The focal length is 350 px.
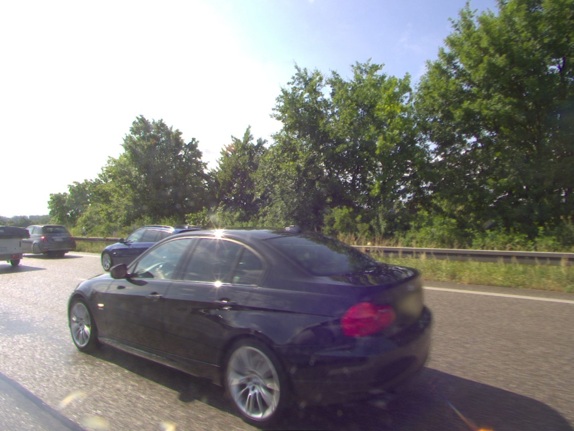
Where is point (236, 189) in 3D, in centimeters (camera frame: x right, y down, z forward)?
(-300, -150, 2124)

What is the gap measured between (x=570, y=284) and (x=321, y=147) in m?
12.9

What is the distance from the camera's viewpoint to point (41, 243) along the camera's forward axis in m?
16.0

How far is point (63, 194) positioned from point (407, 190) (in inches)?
1485

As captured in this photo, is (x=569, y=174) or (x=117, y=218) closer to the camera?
(x=569, y=174)

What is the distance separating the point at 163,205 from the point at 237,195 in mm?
5043

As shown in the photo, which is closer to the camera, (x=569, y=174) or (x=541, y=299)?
(x=541, y=299)

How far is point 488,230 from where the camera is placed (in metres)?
12.7

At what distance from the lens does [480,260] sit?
9202 millimetres

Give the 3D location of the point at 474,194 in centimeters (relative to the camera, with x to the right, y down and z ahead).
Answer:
(684, -72, 1270)

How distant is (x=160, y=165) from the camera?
2428cm

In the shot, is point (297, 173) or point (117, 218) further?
point (117, 218)

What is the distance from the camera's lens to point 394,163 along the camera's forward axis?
14843mm

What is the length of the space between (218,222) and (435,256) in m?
12.2

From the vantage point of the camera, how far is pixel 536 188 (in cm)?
1174

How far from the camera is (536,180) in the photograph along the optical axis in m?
11.5

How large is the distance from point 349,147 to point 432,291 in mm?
7021

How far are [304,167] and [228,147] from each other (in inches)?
280

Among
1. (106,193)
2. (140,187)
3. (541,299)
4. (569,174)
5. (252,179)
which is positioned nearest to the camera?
(541,299)

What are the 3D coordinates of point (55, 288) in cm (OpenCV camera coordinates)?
(-536, 164, 826)

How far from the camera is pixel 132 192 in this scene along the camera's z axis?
81.4 feet

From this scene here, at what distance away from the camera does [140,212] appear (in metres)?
24.5

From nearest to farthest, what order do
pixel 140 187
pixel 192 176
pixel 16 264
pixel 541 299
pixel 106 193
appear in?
pixel 541 299 → pixel 16 264 → pixel 140 187 → pixel 192 176 → pixel 106 193
